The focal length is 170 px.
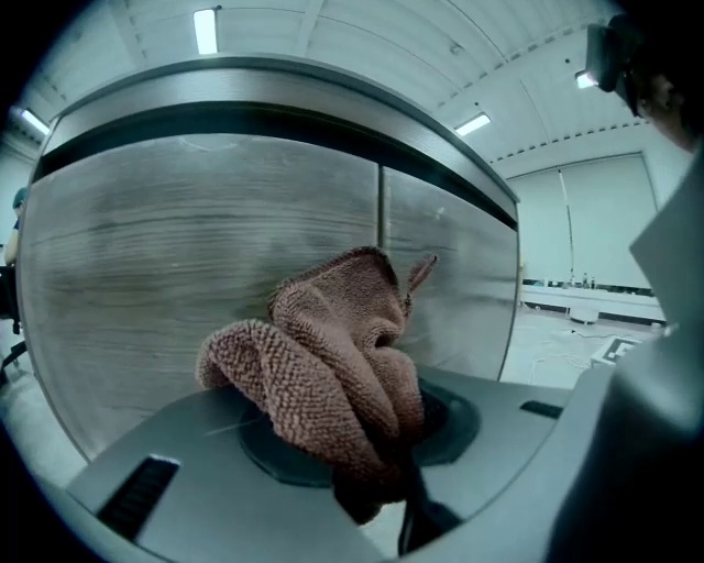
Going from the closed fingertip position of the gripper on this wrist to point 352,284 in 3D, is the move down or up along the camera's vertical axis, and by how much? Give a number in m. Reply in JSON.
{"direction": "up", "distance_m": 0.051}

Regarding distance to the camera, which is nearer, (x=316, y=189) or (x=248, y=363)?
(x=248, y=363)

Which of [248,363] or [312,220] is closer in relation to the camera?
[248,363]

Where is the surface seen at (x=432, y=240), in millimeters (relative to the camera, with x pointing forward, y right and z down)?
(151, 77, -39)

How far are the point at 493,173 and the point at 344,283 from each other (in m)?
0.318

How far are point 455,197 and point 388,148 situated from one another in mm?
102

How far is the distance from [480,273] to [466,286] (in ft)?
0.137

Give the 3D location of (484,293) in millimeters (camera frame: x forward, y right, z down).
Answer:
(210, 194, 19)

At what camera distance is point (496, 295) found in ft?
0.767

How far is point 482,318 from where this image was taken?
0.214 metres

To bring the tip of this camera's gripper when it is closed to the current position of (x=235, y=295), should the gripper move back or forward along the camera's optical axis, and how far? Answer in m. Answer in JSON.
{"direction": "back", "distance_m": 0.026}

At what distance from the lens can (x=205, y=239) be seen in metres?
0.074

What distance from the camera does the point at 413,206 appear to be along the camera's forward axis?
13.8cm

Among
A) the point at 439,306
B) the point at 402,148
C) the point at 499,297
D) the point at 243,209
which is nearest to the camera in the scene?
the point at 243,209

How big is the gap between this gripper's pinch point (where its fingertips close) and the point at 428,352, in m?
0.091

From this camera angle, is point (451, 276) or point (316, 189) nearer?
point (316, 189)

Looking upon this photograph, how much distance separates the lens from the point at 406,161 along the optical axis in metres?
0.133

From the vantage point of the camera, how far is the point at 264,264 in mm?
91

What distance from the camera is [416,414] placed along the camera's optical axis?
0.249 ft

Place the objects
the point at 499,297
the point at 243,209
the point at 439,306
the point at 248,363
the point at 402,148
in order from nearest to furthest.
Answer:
the point at 248,363, the point at 243,209, the point at 402,148, the point at 439,306, the point at 499,297

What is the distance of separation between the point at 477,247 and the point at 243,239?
25.7 centimetres

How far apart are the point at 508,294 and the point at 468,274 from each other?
193 mm

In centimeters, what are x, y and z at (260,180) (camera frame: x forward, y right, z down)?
(8.5, -5.7, -6.1)

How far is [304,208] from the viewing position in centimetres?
9.8

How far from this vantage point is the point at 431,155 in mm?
138

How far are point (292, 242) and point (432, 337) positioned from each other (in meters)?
0.160

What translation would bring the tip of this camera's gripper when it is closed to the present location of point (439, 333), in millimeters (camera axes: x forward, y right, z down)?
(56, 85, 5)
